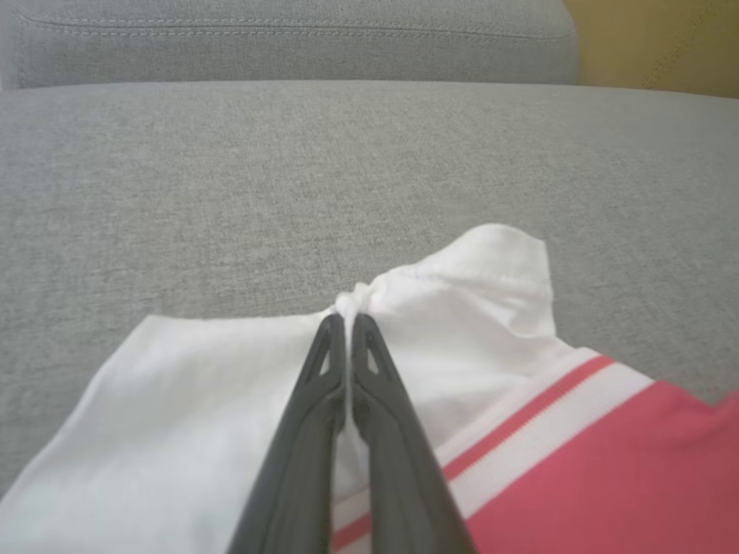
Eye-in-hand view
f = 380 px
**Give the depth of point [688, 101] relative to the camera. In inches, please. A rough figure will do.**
Its depth is about 11 inches.

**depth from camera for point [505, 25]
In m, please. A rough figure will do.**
It's about 0.36 metres away.

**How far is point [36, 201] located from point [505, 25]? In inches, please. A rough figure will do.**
Approximately 16 inches.

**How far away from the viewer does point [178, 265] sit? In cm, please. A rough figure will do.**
About 12 centimetres from the camera.

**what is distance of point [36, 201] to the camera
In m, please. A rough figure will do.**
Approximately 0.12 metres.

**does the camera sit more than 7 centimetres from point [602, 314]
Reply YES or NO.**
YES

